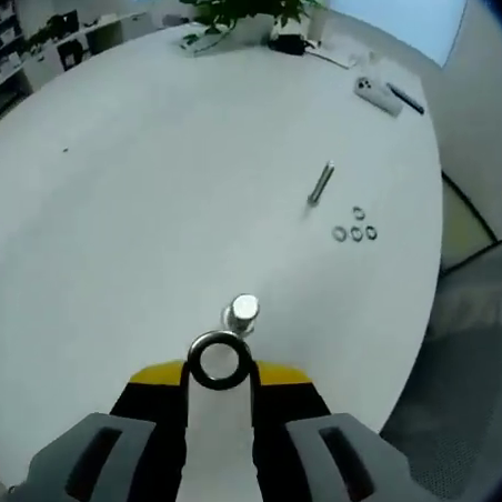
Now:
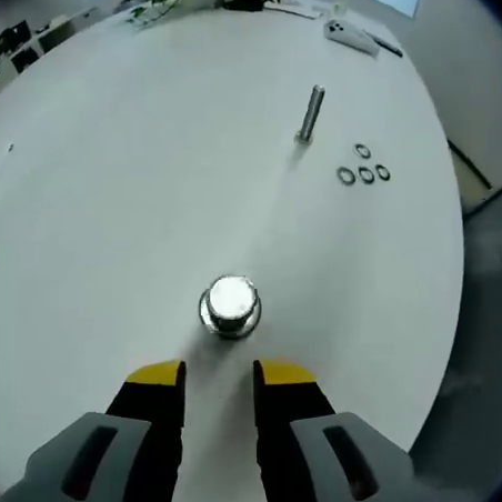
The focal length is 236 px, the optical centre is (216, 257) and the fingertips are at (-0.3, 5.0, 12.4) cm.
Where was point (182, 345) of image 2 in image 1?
[187, 347]
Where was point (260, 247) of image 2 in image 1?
[265, 283]
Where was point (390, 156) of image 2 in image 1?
[382, 217]
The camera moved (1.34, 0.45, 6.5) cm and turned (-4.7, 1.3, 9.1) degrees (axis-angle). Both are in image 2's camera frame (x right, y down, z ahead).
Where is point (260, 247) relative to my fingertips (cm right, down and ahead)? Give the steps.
Same point in image 1: (265, 283)
Lens distortion: small
Without the rotation = (265, 283) rotated by (4.7, -1.3, -9.1) degrees = (261, 256)
Disparity in y = 256 − 247 = 9 px, too small to triangulate
Depth by eye ≈ 16.1 cm
Right of the camera = (x − centre x) × depth ÷ focal length = (260 − 216) × 16.1 ÷ 236 = 3.0 cm
Down from the camera = (y − centre y) × depth ÷ focal length = (247 − 257) × 16.1 ÷ 236 = -0.7 cm
Offset = (right, down, depth) − fingertips = (3.0, -0.7, 16.1) − (-0.3, 5.0, 12.4) = (3.3, -5.7, 3.7) cm
Between the fingers? no
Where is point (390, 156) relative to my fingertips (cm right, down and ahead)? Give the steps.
Same point in image 1: (382, 217)
Lens distortion: too large to triangulate
Depth by eye ≈ 18.7 cm
Right of the camera ≈ 18.9 cm
Down from the camera ≈ -11.1 cm
Offset = (right, down, depth) − fingertips = (18.9, -11.1, 18.7) − (-0.3, 5.0, 12.4) = (19.2, -16.1, 6.3) cm
Between the fingers? no
